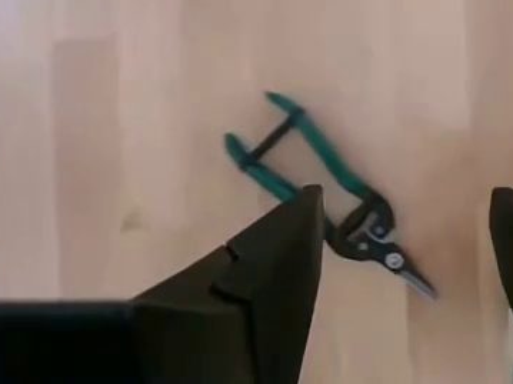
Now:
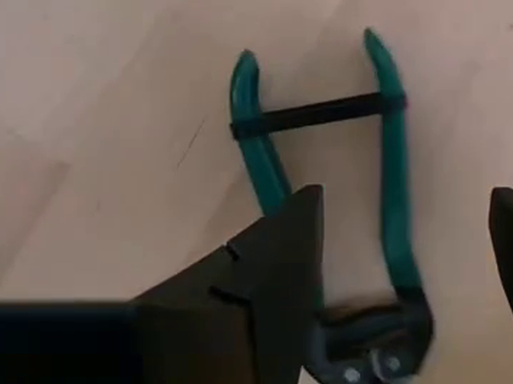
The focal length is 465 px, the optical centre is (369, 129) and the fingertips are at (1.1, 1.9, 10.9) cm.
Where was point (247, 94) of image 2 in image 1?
[237, 151]
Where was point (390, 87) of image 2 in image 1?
[292, 109]
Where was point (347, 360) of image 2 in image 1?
[352, 233]
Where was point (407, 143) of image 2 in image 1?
[319, 129]
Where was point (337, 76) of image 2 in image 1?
[267, 118]
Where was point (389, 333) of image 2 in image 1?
[368, 217]
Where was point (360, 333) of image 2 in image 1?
[354, 223]
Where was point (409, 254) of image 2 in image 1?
[359, 183]
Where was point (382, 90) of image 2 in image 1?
[289, 113]
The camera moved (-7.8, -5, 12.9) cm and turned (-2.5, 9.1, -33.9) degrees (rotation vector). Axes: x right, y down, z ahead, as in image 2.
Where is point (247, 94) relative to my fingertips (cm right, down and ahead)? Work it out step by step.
Same point in image 1: (237, 151)
Lens distortion: small
Without the rotation = (237, 151) rotated by (2.5, -9.1, 33.9) degrees = (174, 28)
Disparity in x = 174 − 247 = -73 px
Pixels from centre = 174 − 369 = -195 px
Depth = (focal length × move right − pixels from centre × move ahead) ÷ disparity = (465 × (-7.8) − (-195) × 12.9) ÷ (-73) = (-3627 − (-2515.5)) ÷ (-73) = -1111.5 ÷ (-73) = 15.2 cm
Right of the camera = (x − centre x) × depth ÷ focal length = (247 − 369) × 15.2 ÷ 465 = -4.0 cm
Down from the camera = (y − centre y) × depth ÷ focal length = (94 − 129) × 15.2 ÷ 465 = -1.1 cm
Offset = (right, down, depth) − fingertips = (-4.0, -1.1, 15.2) − (1.1, 1.9, 10.9) = (-5.1, -3.0, 4.3) cm
Would the fingertips close on that exact spot? no
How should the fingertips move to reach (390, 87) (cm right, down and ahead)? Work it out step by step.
Same point in image 1: (292, 109)
Lens distortion: small
Without the rotation = (292, 109) rotated by (2.5, -9.1, 33.9) degrees = (249, 26)
Disparity in x = 249 − 390 = -141 px
Pixels from centre = 249 − 369 = -120 px
Depth = (focal length × move right − pixels from centre × move ahead) ÷ disparity = (465 × (-7.8) − (-120) × 12.9) ÷ (-141) = (-3627 − (-1548)) ÷ (-141) = -2079 ÷ (-141) = 14.7 cm
Right of the camera = (x − centre x) × depth ÷ focal length = (390 − 369) × 14.7 ÷ 465 = 0.7 cm
Down from the camera = (y − centre y) × depth ÷ focal length = (87 − 129) × 14.7 ÷ 465 = -1.3 cm
Offset = (right, down, depth) − fingertips = (0.7, -1.3, 14.7) − (1.1, 1.9, 10.9) = (-0.4, -3.2, 3.8) cm
Would the fingertips close on that exact spot? no
